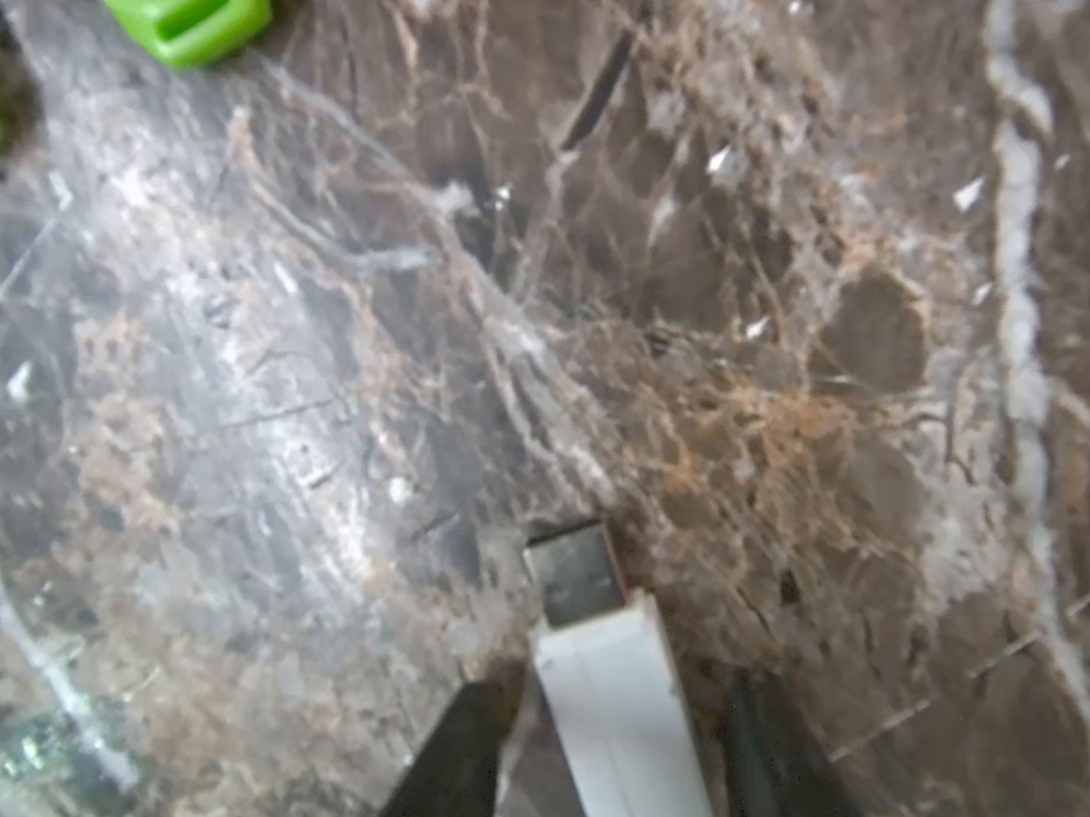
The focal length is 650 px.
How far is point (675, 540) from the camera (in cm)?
9.5
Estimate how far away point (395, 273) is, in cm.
9.1
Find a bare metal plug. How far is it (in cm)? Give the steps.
Position in the image: (572, 574)
Opposite edges: (539, 587), (617, 562)
Size in pixels = √((617 − 539)² + (587 − 562)²) = 82 px
Real size ≈ 1.2 cm
Distance from the camera = focal length × real size ÷ size in pixels = 650 × 1.2 ÷ 82 = 9.5 cm
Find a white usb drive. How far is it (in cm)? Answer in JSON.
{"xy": [624, 760], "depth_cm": 9.1}
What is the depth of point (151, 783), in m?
0.102
